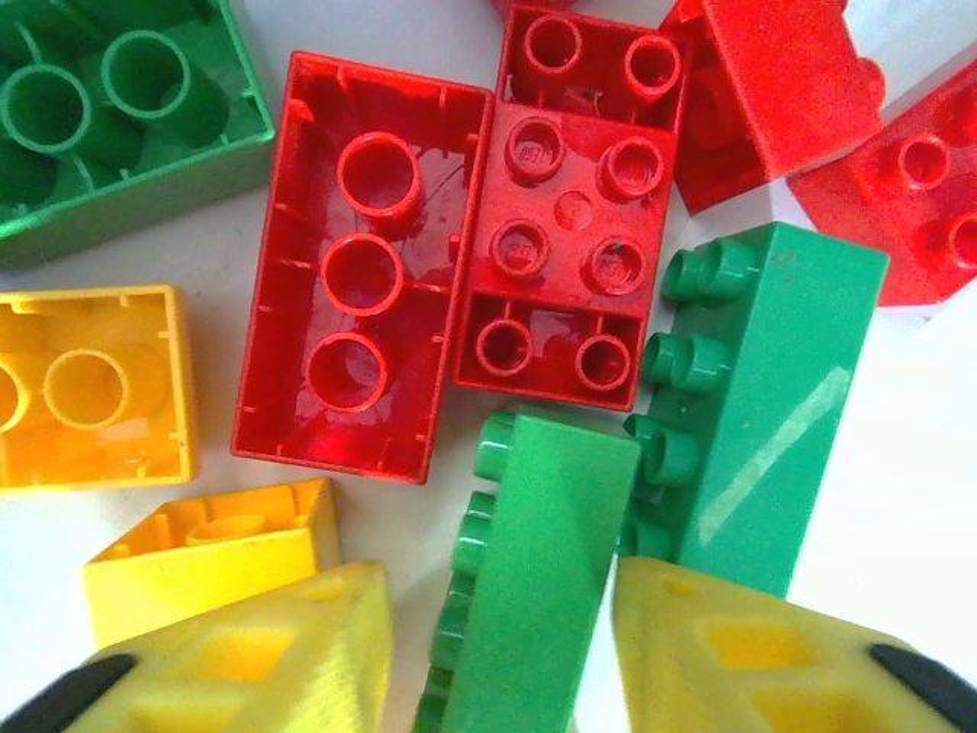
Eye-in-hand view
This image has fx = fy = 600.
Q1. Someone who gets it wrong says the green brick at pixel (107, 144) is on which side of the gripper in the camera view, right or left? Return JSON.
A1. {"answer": "right"}

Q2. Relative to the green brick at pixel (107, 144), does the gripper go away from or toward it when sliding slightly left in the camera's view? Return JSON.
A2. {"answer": "toward"}

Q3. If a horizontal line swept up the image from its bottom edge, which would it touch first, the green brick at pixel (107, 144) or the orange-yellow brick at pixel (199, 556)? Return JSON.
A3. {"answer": "the orange-yellow brick"}

